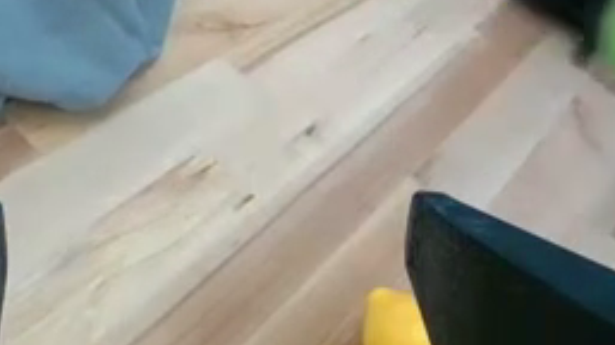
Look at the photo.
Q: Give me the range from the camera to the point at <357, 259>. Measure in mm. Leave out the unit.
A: 426
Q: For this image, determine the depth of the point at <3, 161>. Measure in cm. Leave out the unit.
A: 35.9
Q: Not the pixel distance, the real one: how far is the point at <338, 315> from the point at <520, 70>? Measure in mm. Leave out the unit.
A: 307
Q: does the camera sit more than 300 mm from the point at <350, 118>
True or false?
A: true
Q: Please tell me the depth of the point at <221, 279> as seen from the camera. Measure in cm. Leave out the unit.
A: 37.7
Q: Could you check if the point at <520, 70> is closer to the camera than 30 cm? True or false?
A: false
